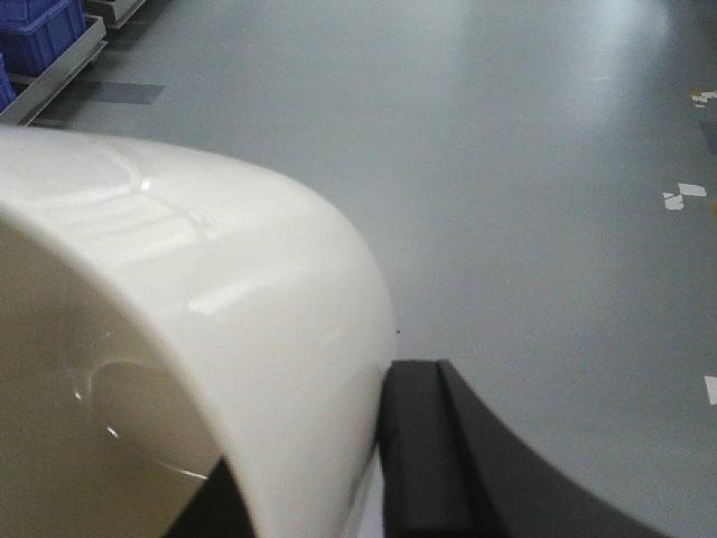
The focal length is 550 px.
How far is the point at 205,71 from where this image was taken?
7.478ft

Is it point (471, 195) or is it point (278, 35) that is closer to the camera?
point (471, 195)

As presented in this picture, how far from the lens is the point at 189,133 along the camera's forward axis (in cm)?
197.9

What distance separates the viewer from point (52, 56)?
6.194 ft

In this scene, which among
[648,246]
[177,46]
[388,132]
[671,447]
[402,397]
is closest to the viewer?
[402,397]

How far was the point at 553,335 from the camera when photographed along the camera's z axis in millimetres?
1318

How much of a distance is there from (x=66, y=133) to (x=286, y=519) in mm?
95

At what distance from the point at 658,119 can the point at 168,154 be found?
6.664ft

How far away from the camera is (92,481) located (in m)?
0.172

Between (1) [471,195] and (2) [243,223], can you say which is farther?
(1) [471,195]

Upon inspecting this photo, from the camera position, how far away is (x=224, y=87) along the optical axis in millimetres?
2180

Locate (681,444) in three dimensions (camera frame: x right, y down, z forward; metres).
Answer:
(0.633, 0.387, 1.087)

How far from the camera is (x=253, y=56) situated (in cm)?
232.8

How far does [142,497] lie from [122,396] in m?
0.031

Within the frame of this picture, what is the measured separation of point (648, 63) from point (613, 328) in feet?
4.036

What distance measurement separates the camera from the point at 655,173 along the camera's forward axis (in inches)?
65.46

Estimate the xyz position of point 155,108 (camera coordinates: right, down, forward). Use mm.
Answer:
(-767, -527, 2110)

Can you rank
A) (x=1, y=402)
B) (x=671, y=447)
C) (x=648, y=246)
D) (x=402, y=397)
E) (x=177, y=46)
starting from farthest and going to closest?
(x=177, y=46)
(x=648, y=246)
(x=671, y=447)
(x=1, y=402)
(x=402, y=397)

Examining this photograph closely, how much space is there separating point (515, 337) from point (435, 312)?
0.202m

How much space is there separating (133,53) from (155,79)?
275 mm

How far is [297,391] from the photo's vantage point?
0.090 metres

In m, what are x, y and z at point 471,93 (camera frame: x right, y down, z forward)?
(0.412, -0.559, 2.021)

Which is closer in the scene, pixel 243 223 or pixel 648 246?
pixel 243 223
